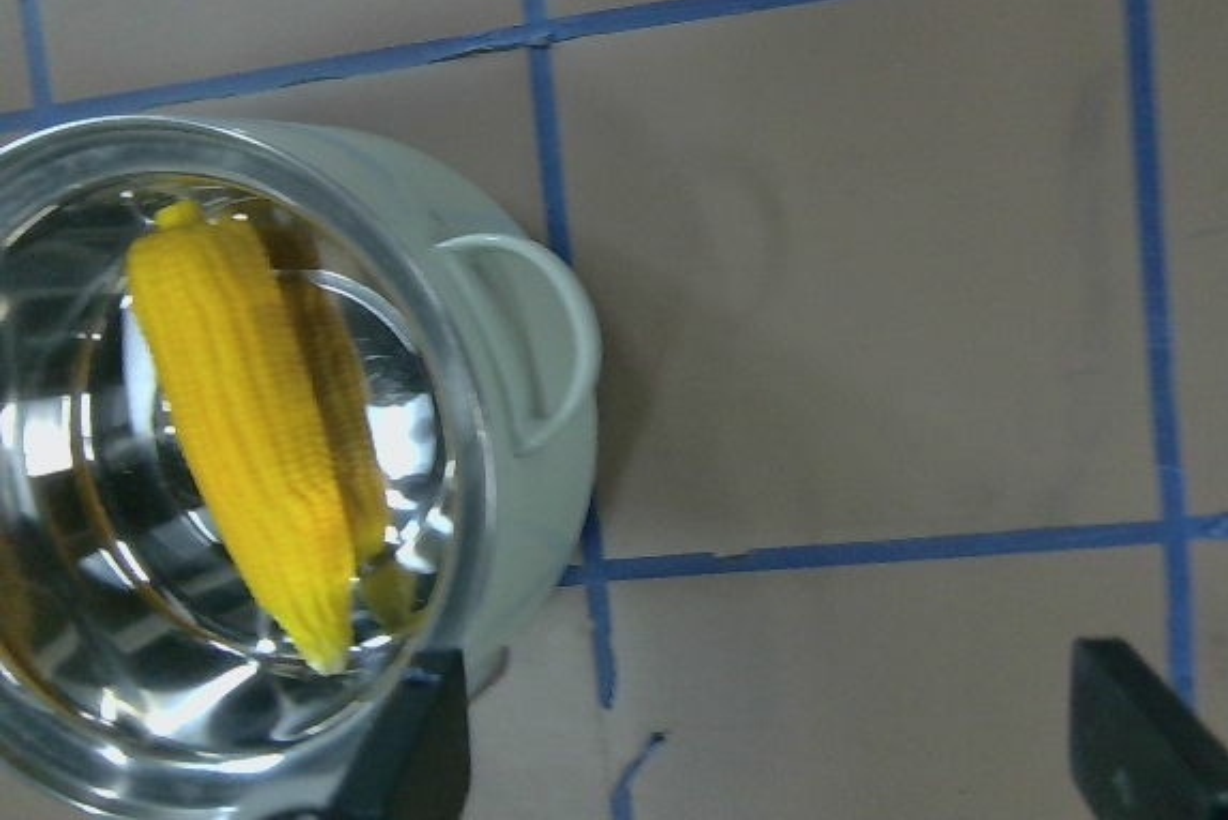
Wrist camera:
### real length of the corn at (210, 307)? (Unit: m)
0.187 m, roughly.

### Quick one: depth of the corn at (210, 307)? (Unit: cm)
I'd estimate 35.8 cm.

